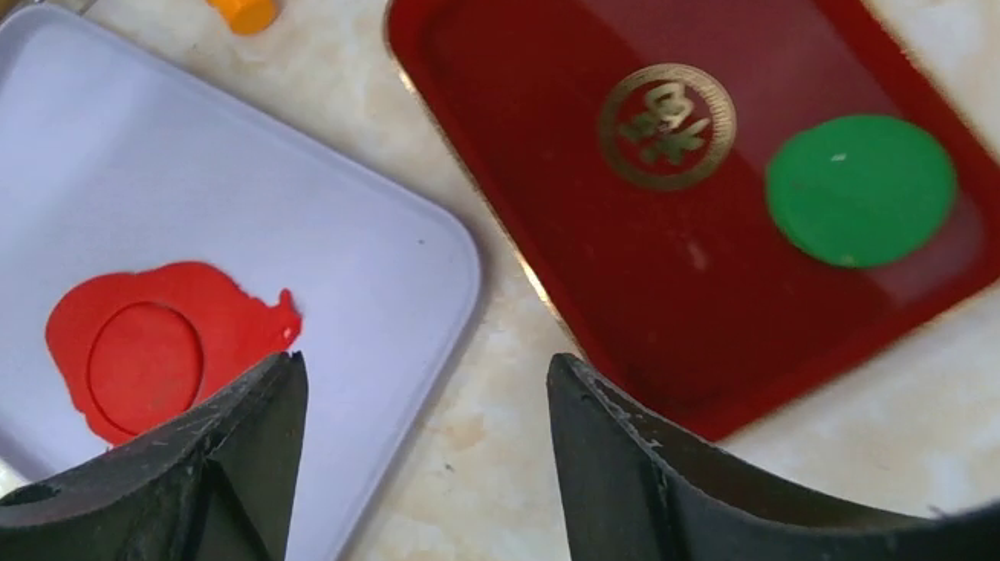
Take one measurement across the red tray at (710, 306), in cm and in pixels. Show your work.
Actual size ≈ 17.0 cm
Edge pixels: (522, 257), (869, 9)
Size in pixels = √((869 - 522)² + (257 - 9)²) = 427 px
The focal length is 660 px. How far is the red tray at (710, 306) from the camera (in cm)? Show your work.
Distance from the camera = focal length · actual size / size in pixels = 660 · 17.0 / 427 = 26.3 cm
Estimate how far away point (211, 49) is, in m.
0.344
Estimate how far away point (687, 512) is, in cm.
6.9
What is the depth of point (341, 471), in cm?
30.6
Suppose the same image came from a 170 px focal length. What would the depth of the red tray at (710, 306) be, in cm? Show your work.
Distance from the camera = focal length · actual size / size in pixels = 170 · 17.0 / 427 = 6.8 cm
